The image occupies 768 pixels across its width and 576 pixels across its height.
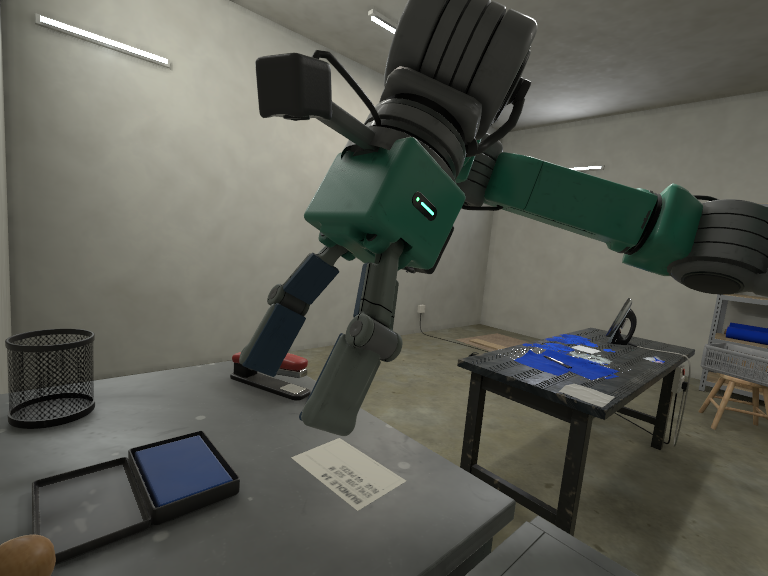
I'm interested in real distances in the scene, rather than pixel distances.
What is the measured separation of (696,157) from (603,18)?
1981 millimetres

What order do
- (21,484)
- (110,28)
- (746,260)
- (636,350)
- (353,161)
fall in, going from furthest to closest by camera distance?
(110,28) > (636,350) > (746,260) > (21,484) > (353,161)

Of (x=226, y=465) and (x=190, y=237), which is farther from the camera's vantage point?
(x=190, y=237)

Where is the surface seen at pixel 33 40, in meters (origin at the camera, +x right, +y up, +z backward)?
(-1.876, 1.325, -2.055)

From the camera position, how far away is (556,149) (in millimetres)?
4599

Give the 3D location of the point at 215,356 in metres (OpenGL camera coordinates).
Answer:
(-1.303, -0.530, -2.968)

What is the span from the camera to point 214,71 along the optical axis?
104.96 inches

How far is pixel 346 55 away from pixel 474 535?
3.742 metres

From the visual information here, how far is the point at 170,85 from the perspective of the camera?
8.215 feet

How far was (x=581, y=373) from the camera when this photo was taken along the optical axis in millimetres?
1501

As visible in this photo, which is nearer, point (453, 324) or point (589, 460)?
point (589, 460)

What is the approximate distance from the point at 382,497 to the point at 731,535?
198.1 cm

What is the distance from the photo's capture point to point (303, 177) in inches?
127.71

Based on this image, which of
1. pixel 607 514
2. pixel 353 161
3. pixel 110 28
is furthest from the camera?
pixel 110 28

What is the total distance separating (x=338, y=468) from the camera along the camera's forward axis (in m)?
0.415

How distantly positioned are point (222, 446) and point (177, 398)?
6.18 inches

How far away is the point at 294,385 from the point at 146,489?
11.08 inches

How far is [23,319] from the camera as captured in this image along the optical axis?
86.38 inches

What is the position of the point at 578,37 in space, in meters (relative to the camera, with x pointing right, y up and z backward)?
(1.387, 1.786, -2.738)

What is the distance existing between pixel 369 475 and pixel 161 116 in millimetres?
2853

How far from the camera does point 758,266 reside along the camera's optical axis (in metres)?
0.458

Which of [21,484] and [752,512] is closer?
[21,484]

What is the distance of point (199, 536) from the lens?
0.309 m
